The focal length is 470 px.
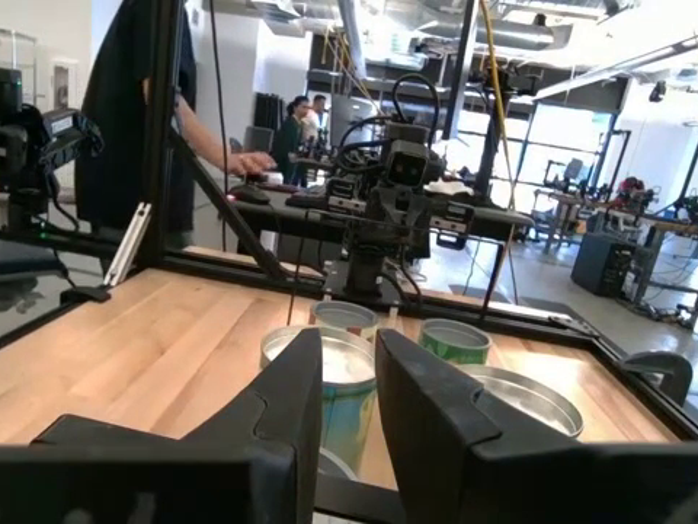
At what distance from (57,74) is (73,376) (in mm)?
5320

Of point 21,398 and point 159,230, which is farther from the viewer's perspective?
point 159,230

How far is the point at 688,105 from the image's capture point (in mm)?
5205

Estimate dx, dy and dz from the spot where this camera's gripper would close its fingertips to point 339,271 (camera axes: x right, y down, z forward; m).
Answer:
(-0.019, -0.003, 0.692)

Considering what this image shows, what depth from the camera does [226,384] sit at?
0.471 m

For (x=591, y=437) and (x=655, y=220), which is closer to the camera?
(x=591, y=437)

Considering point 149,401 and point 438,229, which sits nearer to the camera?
point 149,401

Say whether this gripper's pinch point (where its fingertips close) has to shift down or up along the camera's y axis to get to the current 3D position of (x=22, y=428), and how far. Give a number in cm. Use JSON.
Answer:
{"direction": "down", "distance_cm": 11.3}

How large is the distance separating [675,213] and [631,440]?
5380mm

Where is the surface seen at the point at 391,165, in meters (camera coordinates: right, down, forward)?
(0.052, -0.121, 0.600)

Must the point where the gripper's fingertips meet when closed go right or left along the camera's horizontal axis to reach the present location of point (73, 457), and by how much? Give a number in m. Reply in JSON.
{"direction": "left", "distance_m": 0.022}

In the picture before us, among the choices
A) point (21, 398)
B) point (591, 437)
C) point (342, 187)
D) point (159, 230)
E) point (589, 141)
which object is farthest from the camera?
point (589, 141)

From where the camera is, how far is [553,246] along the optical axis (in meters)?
5.846

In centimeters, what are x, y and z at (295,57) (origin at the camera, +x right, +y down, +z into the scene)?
(-58.6, -222.3, 511.9)

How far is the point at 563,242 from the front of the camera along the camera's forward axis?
5.796 m

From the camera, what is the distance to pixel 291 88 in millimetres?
5165

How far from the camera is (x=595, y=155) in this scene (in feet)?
17.982

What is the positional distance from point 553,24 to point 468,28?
4.574 m

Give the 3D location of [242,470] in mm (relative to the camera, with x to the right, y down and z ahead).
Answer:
(-8, 16, 36)

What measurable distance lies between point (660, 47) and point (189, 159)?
547.8 centimetres

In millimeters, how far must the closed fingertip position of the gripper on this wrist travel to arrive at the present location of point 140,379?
410

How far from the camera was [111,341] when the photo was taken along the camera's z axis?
50.8cm

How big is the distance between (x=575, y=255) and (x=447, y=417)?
20.827 ft

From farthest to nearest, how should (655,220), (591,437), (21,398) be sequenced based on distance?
(655,220) > (591,437) > (21,398)

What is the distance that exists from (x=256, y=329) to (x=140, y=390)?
20.4 cm

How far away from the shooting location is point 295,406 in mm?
69

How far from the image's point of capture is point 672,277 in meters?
5.077
